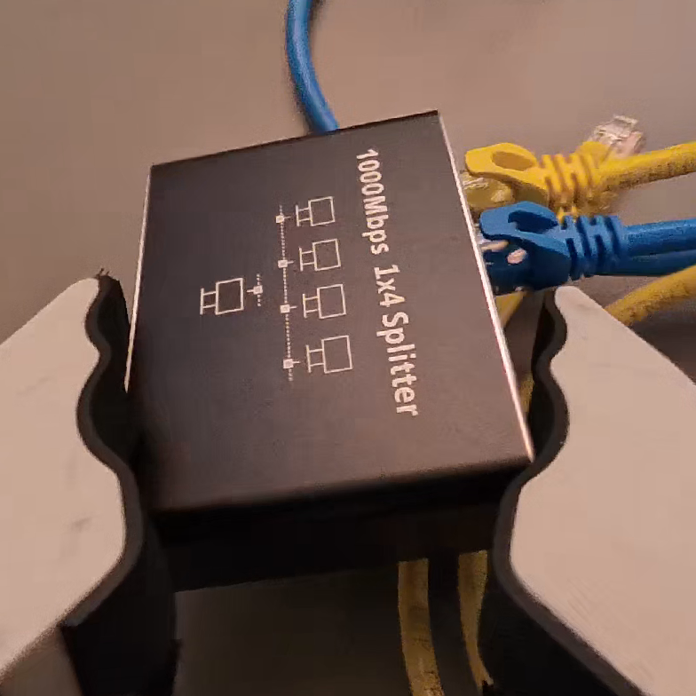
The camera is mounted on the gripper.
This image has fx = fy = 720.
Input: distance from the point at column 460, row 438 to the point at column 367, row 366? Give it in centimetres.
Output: 2 centimetres
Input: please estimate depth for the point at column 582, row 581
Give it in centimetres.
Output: 7 centimetres
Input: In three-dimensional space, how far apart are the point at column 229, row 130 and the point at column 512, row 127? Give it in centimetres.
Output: 8 centimetres
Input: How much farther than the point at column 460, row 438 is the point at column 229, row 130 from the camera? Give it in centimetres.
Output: 9 centimetres
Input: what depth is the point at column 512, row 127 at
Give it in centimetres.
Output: 19 centimetres
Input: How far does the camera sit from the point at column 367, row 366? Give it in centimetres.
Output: 11 centimetres
